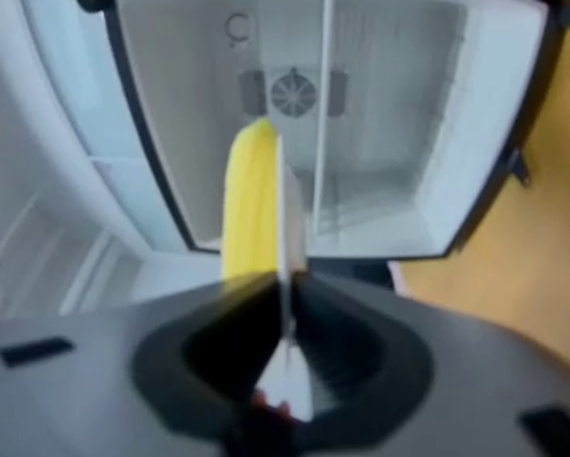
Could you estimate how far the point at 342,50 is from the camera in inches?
11.71

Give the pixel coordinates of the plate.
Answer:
[286, 235]

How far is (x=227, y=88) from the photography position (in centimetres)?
37.0

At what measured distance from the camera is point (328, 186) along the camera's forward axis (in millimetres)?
459

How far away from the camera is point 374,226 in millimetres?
397

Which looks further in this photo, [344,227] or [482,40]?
[344,227]

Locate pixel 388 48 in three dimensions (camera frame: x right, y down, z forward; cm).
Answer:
(16.7, -27.0, 28.5)

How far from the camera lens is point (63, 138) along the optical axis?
3.647 feet

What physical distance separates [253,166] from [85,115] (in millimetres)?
1445

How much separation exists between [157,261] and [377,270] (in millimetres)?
1950

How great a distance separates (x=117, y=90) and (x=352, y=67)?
1.087m

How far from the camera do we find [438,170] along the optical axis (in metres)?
0.333

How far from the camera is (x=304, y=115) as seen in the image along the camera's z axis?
1.308 ft

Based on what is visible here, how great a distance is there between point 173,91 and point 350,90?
282 mm

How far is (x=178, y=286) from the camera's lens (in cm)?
207.5

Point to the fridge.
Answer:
(315, 107)

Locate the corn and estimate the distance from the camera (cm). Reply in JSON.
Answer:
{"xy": [248, 203], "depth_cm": 13.9}

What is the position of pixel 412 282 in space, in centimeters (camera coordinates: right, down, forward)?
(28.9, 13.4, 53.2)

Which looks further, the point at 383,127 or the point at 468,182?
the point at 383,127

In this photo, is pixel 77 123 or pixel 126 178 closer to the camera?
pixel 77 123
